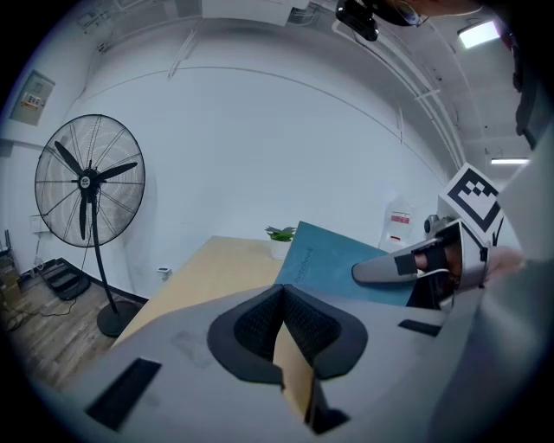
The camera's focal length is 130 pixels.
Less than 71 inches from the camera: is that where the surface at (386, 176) is? Yes.
Less than 23 inches from the camera: is that where the surface at (333, 173) is? No.
Less than 19 inches from the camera: is that where the surface at (365, 115) is? No.
Less than 17 inches from the camera: is that where the surface at (198, 160) is? No.
Less than 18 inches from the camera: is that where the surface at (388, 158) is? No.
Less than 10 inches from the camera: is that where the surface at (225, 157) is? No.
From this vantage point, how far off is the surface at (351, 157)? 38.9 inches.
